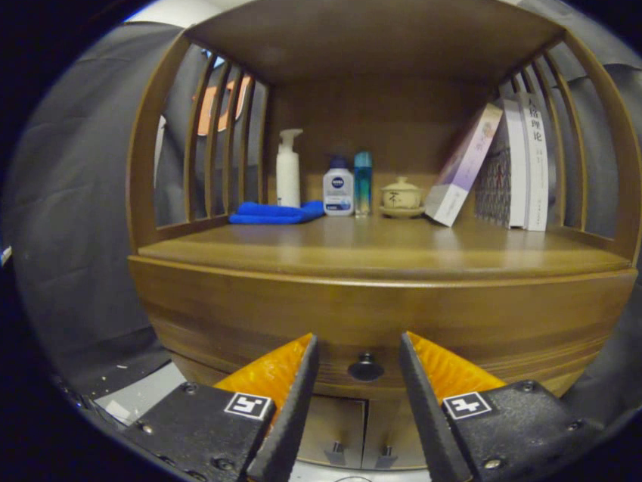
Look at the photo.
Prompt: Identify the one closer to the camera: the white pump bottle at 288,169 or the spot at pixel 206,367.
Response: the spot at pixel 206,367

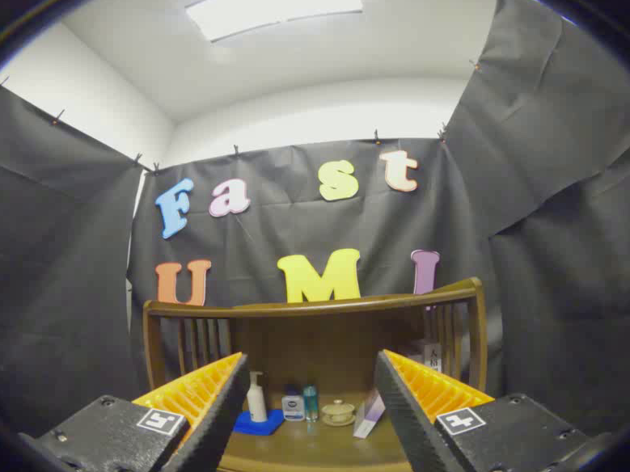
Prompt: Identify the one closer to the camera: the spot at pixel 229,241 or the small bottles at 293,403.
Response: the small bottles at 293,403

